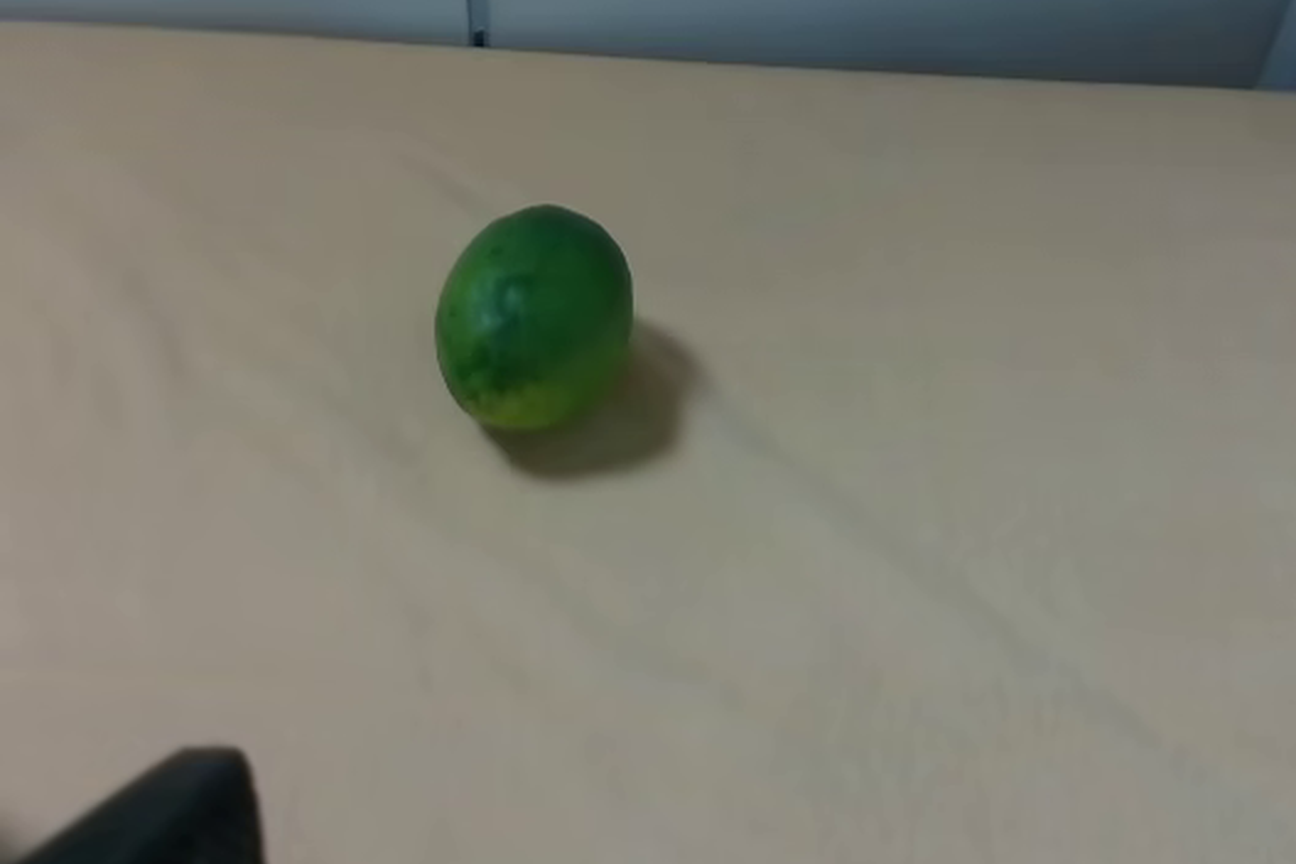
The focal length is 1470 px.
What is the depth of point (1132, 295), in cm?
56.9
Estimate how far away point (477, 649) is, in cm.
43.0
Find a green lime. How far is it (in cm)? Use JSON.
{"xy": [533, 317], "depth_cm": 45.2}
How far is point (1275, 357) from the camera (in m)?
0.551
